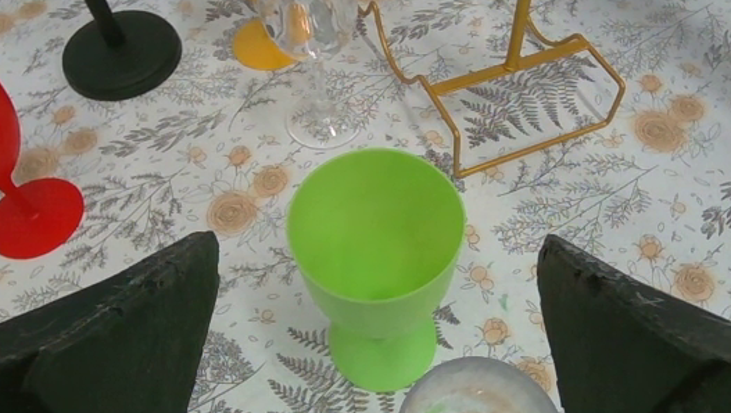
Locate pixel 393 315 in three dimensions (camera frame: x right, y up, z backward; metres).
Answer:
(0.013, -0.050, -0.279)

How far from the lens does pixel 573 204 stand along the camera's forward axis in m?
0.470

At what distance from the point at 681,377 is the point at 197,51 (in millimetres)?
565

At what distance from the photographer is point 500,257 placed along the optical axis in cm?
44.8

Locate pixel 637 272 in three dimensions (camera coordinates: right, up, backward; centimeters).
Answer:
(20.1, -4.8, -43.7)

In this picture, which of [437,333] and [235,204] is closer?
[437,333]

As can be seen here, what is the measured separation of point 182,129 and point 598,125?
1.189 ft

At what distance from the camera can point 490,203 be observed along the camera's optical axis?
474 millimetres

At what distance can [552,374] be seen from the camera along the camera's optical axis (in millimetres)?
402

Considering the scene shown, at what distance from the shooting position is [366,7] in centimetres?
55.1

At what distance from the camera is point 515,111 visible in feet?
1.711

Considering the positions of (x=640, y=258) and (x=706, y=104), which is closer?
(x=640, y=258)

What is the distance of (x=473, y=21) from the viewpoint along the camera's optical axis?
1.911 ft

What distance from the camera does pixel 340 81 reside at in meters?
0.548

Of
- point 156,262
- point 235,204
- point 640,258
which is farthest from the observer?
point 235,204

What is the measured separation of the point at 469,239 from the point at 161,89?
1.029 feet

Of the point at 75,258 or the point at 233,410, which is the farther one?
the point at 75,258

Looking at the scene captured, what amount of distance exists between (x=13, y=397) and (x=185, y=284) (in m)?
0.057

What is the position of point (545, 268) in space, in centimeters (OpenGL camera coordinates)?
(4.3, -1.4, -14.1)

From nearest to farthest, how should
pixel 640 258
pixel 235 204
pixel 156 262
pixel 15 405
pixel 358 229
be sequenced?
1. pixel 15 405
2. pixel 156 262
3. pixel 358 229
4. pixel 640 258
5. pixel 235 204

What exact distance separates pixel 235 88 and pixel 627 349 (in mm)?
500

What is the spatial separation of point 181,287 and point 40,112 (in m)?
0.499

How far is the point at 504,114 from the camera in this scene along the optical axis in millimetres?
519
